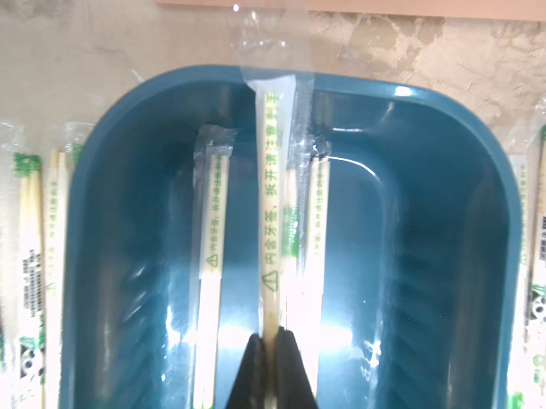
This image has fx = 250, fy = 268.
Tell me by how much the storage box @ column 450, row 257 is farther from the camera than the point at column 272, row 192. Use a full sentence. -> The storage box @ column 450, row 257 is more remote from the camera than the point at column 272, row 192 by 0.035 metres.
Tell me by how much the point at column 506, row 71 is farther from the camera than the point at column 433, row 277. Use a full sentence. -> The point at column 506, row 71 is more remote from the camera than the point at column 433, row 277 by 0.022 metres.
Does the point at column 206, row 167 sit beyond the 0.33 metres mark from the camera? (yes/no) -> No.
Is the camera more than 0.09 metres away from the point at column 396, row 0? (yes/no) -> Yes.
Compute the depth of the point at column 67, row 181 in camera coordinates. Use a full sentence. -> From the look of it, the point at column 67, row 181 is 0.142 metres from the camera.
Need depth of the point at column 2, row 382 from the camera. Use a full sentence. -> Along the camera's viewing axis, the point at column 2, row 382 is 0.145 metres out.
